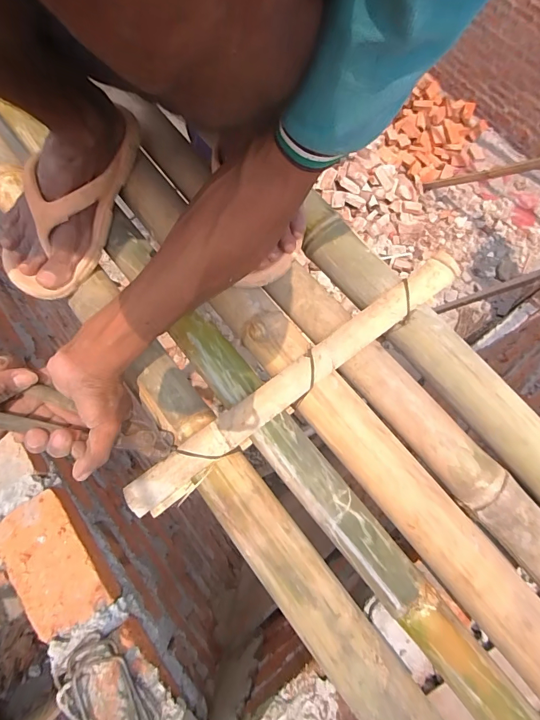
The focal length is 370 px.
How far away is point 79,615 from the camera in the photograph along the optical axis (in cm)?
42.5

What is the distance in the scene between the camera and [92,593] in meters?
0.43

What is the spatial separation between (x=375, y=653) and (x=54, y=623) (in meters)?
0.35

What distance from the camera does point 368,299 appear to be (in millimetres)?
451

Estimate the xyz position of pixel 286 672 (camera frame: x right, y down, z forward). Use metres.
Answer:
(0.018, 0.340, 0.408)

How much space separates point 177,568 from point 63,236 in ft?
1.92

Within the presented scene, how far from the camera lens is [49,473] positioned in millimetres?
499

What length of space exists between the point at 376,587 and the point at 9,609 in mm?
2601

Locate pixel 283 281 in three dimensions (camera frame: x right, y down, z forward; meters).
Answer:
(0.016, -0.096, 0.459)

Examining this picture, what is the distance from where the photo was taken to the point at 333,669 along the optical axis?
1.146 feet

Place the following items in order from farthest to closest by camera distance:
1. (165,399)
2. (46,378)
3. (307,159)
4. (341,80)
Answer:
(165,399) > (46,378) > (307,159) > (341,80)

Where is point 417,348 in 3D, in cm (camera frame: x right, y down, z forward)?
(17.2, -1.4, 43.8)

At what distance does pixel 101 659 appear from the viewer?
0.41 meters

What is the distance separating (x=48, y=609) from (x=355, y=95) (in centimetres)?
57.2

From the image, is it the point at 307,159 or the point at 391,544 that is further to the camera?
the point at 391,544

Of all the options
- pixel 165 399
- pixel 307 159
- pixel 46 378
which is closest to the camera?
pixel 307 159

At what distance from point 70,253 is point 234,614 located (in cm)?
71.7

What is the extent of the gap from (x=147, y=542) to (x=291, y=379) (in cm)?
44.2

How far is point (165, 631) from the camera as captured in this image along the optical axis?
1.593 ft

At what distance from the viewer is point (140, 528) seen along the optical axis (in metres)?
0.65

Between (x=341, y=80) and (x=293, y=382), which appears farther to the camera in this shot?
(x=293, y=382)

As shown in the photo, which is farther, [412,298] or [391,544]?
[412,298]

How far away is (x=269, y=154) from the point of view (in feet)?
0.96
